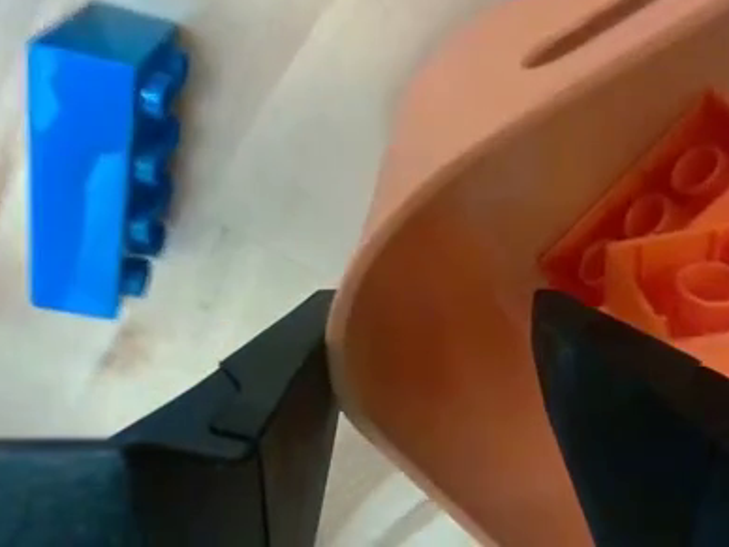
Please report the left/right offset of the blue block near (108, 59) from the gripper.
left: 6.1 centimeters
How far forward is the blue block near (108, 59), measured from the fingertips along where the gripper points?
approx. 1.9 centimeters
